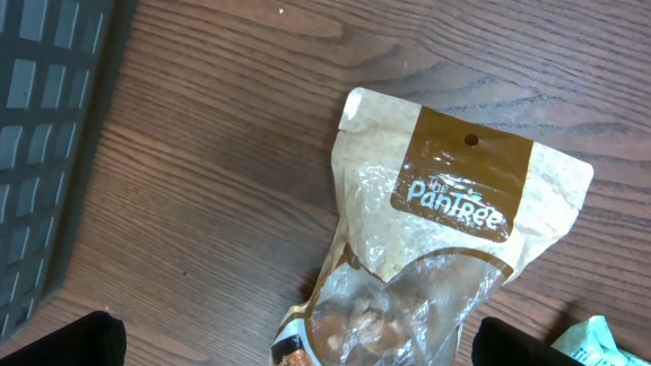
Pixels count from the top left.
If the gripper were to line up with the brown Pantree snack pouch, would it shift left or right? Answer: right
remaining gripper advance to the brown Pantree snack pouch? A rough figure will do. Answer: 5 in
